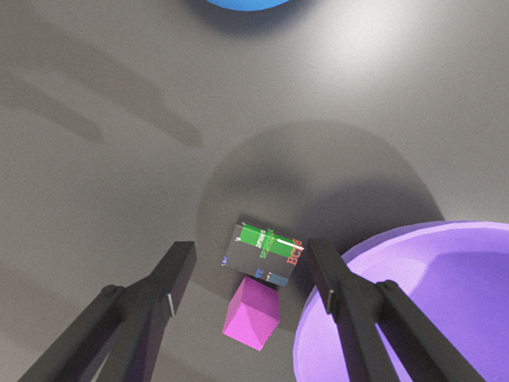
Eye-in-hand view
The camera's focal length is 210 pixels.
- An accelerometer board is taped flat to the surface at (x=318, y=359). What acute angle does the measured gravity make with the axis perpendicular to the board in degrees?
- 56 deg.
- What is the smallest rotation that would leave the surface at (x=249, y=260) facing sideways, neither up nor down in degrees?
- 90 deg.
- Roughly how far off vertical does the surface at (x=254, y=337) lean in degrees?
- 90 deg.
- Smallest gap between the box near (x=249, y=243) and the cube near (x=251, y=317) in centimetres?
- 1.1 centimetres.
